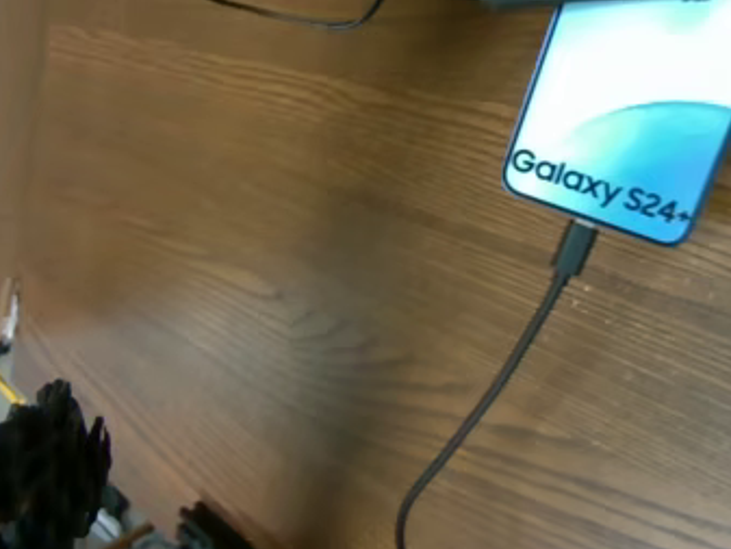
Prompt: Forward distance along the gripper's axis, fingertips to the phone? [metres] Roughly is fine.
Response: Something like 0.18 m.

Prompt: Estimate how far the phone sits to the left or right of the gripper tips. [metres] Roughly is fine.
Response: 0.07 m right.

